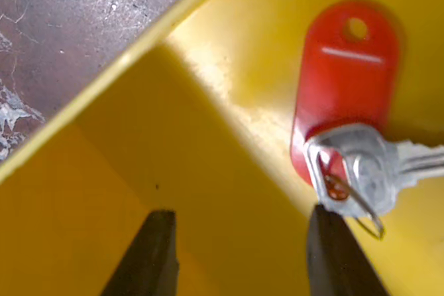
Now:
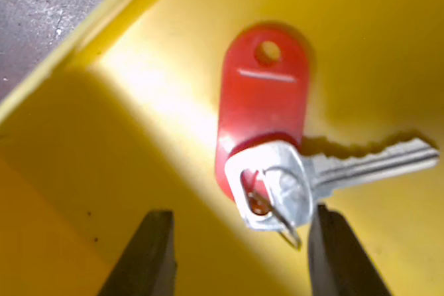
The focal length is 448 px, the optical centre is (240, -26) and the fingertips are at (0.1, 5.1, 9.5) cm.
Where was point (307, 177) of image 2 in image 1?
[390, 163]
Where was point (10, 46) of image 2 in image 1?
[67, 19]
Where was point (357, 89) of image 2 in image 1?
out of view
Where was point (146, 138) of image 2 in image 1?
[220, 115]
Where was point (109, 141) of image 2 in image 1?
[183, 116]
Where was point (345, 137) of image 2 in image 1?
[435, 124]
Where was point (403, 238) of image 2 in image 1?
out of view
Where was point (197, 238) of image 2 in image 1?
[266, 219]
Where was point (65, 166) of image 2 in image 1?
[138, 138]
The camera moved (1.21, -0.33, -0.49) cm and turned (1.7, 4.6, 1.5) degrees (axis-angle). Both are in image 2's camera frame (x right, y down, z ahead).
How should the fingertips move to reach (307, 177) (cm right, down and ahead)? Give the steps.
Match in image 1: (390, 163)
Lens distortion: small
With the camera's turn undone = (390, 163) rotated by (-1.7, -4.6, -1.5) degrees = (358, 171)
Shift in x = 358 - 307 = 51 px
Pixels from centre = 358 - 240 = 118 px
Depth = (focal length · move right - pixels from centre · move ahead) / shift = (448 · 1.21 - 118 · (-0.49)) / 51 = (542.08 - (-57.82)) / 51 = 599.9 / 51 = 11.8 cm
Right of the camera ≈ 1.8 cm
Down from the camera ≈ 5.0 cm
Offset = (right, down, depth) - fingertips = (1.8, 5.0, 11.8) - (0.1, 5.1, 9.5) = (1.7, -0.1, 2.3) cm
Between the fingers? no
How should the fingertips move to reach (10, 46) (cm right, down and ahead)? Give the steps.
Match in image 1: (67, 19)
Lens distortion: small
With the camera's turn undone = (67, 19) rotated by (-1.7, -4.6, -1.5) degrees = (25, 39)
Shift in x = 25 - 10 = 15 px
Pixels from centre = 25 - 240 = -215 px
Depth = (focal length · move right - pixels from centre · move ahead) / shift = (448 · 1.21 - (-215) · (-0.49)) / 15 = (542.08 - 105.35) / 15 = 436.73 / 15 = 29.1 cm
Right of the camera ≈ -14.9 cm
Down from the camera ≈ 4.4 cm
Offset = (right, down, depth) - fingertips = (-14.9, 4.4, 29.1) - (0.1, 5.1, 9.5) = (-15.0, -0.7, 19.6) cm
Between the fingers? no
